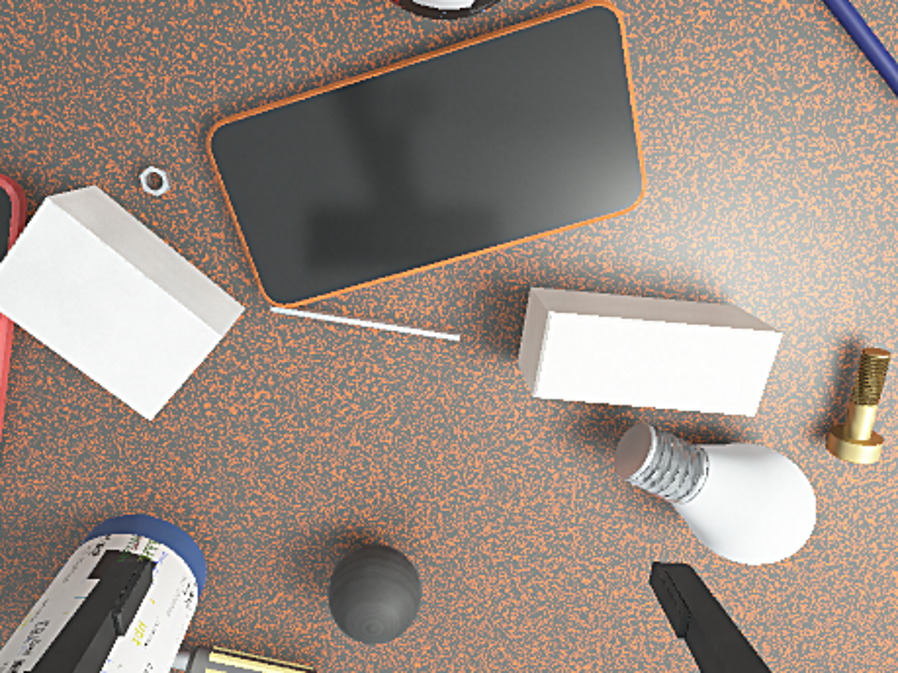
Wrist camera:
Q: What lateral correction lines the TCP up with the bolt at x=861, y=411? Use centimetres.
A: right: 19.0 cm
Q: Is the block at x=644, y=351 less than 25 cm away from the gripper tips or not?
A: yep
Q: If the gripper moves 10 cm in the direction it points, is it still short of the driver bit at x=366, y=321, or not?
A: yep
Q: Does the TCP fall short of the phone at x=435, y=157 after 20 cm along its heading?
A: nope
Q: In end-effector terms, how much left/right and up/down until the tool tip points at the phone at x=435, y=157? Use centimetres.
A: right: 1.2 cm; up: 7.2 cm
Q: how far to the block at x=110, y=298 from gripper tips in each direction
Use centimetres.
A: left: 10.1 cm; up: 2.7 cm; forward: 10.7 cm
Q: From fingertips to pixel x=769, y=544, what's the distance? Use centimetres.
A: approximately 18.2 cm
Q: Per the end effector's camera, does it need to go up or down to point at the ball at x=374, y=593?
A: down
